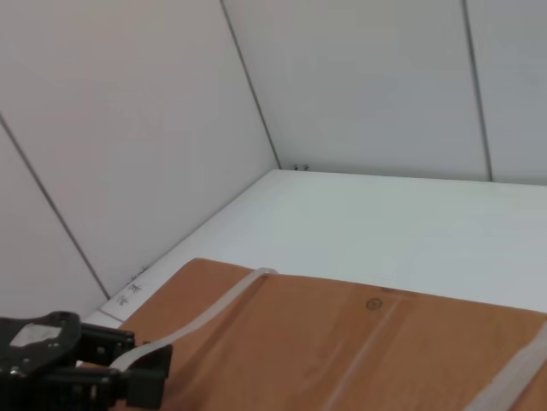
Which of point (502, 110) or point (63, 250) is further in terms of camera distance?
point (63, 250)

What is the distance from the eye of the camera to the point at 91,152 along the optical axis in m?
0.812

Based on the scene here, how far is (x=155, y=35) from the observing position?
0.878 m

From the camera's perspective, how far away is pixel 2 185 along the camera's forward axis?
0.718m

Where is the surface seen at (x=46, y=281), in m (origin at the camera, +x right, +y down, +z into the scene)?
(-0.347, 0.111, 0.778)

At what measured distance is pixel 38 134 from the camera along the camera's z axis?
2.456 feet

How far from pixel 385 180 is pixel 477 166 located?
6.53 inches

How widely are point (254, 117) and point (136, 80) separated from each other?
0.909 ft

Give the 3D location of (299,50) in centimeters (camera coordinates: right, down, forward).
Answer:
(3.5, -27.3, 90.6)

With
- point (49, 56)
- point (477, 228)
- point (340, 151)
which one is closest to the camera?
point (477, 228)

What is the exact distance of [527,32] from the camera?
1.993 ft

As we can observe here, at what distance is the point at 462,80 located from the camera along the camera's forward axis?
0.705 metres

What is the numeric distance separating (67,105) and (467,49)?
1.866 ft

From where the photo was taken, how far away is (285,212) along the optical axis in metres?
0.907

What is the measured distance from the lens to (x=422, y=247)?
678mm

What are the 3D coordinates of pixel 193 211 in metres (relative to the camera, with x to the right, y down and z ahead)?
(-0.162, 0.008, 0.977)

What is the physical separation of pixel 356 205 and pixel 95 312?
456mm

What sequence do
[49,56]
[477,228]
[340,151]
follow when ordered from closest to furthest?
[477,228] < [49,56] < [340,151]

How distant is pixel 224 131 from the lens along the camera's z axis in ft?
3.321

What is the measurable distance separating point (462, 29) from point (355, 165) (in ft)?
1.118

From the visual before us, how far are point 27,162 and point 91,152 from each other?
9.7 centimetres

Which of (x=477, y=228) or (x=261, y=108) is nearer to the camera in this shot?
(x=477, y=228)

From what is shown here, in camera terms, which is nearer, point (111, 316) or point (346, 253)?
point (346, 253)
